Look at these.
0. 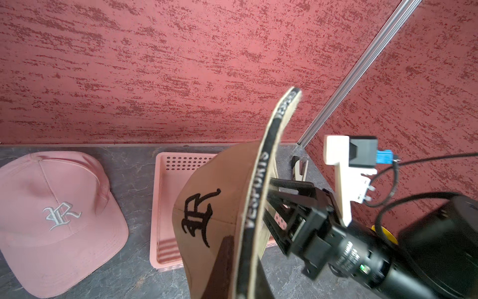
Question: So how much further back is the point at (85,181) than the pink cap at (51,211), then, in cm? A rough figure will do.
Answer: around 5 centimetres

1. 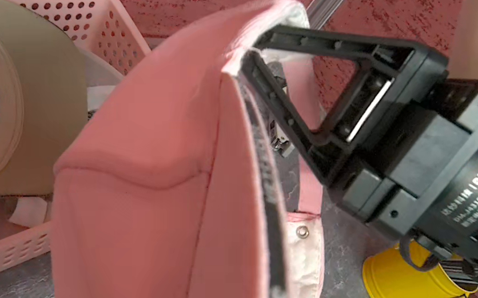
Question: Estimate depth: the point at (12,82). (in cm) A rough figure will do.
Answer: around 38 centimetres

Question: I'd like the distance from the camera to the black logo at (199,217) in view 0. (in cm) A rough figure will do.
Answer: around 13 centimetres

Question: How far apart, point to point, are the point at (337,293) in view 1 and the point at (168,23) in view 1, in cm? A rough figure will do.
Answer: around 48 centimetres

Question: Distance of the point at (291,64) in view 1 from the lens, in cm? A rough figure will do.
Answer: around 22 centimetres

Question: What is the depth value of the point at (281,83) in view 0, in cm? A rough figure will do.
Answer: around 59 centimetres

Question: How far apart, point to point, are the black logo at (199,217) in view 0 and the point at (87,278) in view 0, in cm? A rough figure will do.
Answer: around 36 centimetres

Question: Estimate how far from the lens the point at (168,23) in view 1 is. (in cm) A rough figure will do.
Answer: around 68 centimetres

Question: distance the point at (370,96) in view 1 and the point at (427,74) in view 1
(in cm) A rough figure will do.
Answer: around 2 centimetres

